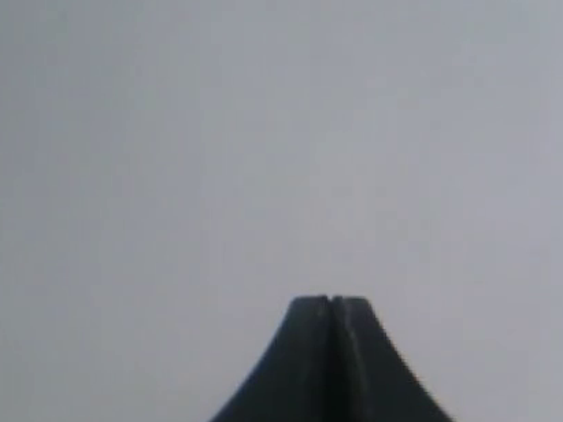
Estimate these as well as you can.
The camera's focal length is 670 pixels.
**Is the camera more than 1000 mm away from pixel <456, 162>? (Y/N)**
N.

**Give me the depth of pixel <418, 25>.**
541 mm.

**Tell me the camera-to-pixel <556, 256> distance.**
581 mm.

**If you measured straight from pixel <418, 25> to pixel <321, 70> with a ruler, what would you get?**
88 mm.

